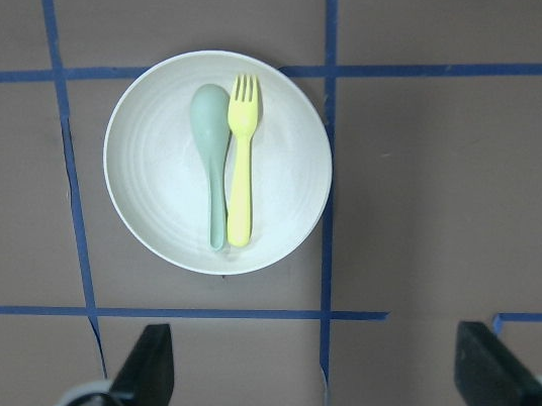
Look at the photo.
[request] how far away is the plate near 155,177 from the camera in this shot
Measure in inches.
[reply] 17.2
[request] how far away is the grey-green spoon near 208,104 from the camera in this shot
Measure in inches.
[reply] 15.9
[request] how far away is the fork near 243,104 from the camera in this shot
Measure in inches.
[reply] 15.7
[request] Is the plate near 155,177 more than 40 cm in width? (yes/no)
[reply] No
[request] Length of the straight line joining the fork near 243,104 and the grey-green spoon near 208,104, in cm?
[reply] 3.0
